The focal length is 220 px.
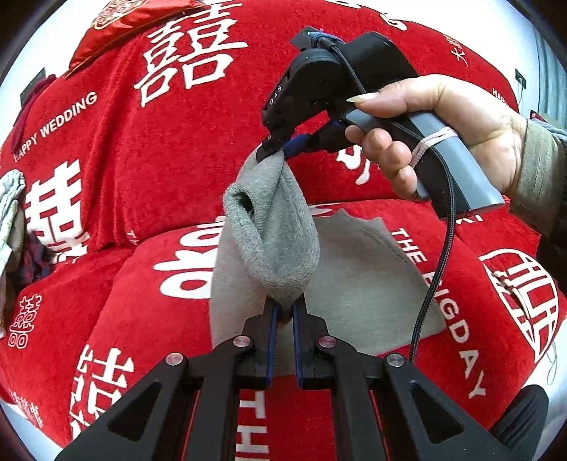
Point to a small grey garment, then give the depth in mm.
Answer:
[358,284], 271 mm

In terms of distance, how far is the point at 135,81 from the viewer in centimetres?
29.1

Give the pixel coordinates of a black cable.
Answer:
[449,237]

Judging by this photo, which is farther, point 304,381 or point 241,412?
point 241,412

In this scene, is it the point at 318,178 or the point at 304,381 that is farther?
the point at 318,178

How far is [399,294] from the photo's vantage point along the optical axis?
0.814 feet

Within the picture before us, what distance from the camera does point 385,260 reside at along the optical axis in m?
0.287

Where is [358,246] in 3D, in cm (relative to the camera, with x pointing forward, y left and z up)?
(31.9, -11.0, -0.7)

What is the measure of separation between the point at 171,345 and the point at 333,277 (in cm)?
23.1

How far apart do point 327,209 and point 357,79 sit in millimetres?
365

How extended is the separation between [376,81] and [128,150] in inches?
18.43

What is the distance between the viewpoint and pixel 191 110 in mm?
329

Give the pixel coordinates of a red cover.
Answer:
[142, 149]

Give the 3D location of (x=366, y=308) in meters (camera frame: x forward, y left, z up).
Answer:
(0.244, -0.098, -0.081)

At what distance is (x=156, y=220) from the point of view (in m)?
0.425

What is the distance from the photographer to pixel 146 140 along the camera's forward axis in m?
0.339

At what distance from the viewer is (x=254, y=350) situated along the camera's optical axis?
7.8 centimetres

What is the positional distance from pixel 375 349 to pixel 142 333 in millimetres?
298

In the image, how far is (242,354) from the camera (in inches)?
2.90

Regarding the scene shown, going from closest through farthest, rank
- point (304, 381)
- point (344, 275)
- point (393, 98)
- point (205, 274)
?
point (304, 381) → point (393, 98) → point (344, 275) → point (205, 274)
